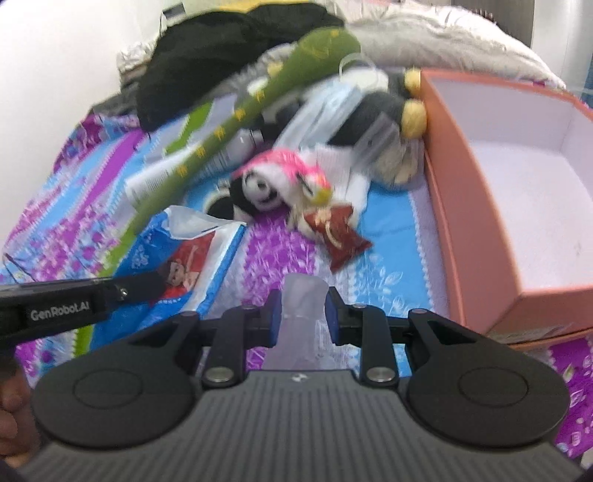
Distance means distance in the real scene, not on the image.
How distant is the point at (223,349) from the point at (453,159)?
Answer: Roughly 24.1 centimeters
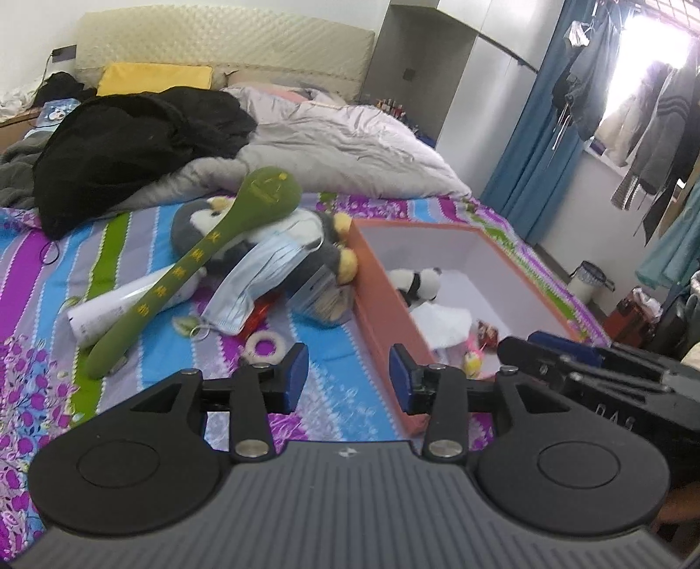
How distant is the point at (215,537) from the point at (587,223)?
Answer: Roughly 259.8 centimeters
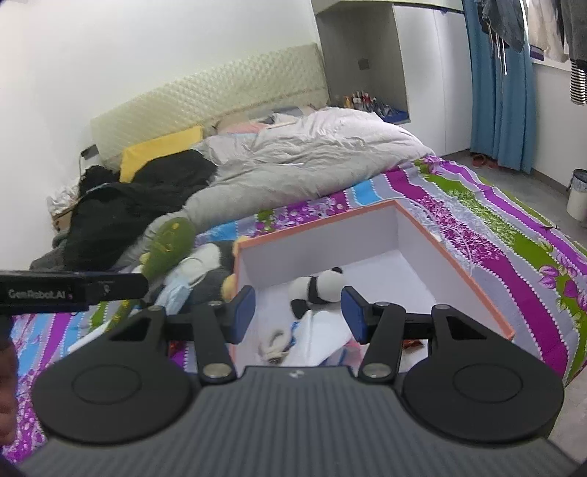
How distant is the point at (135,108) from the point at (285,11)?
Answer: Roughly 131.2 centimeters
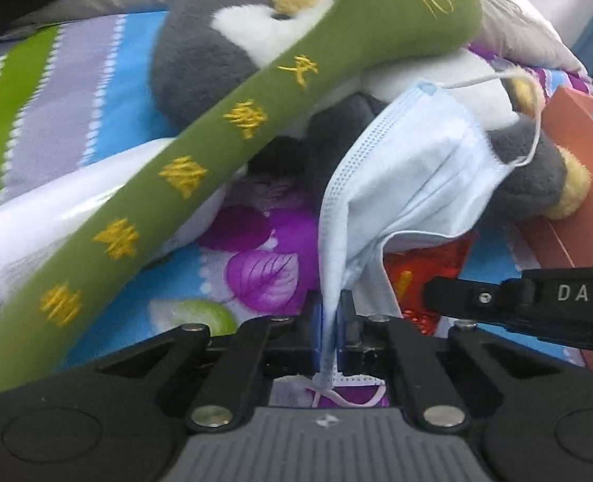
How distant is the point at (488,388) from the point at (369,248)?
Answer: Roughly 9.7 centimeters
